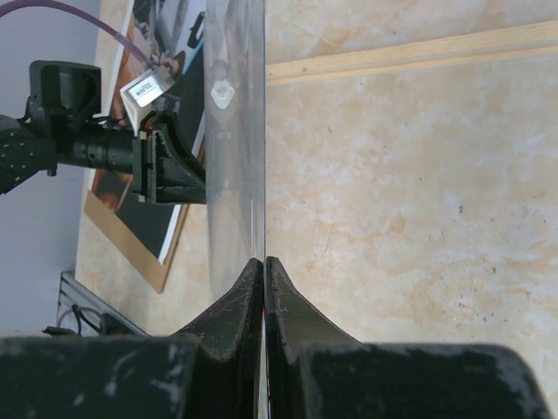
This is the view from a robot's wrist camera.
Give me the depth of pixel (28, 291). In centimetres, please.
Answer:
80.1 cm.
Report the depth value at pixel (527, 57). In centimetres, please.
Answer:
29.8 cm.
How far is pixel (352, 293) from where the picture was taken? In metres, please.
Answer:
0.390 m.
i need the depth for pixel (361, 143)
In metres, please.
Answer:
0.387 m.
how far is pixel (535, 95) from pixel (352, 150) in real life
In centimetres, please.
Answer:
16.1 cm.
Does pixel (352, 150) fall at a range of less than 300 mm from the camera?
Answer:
No.
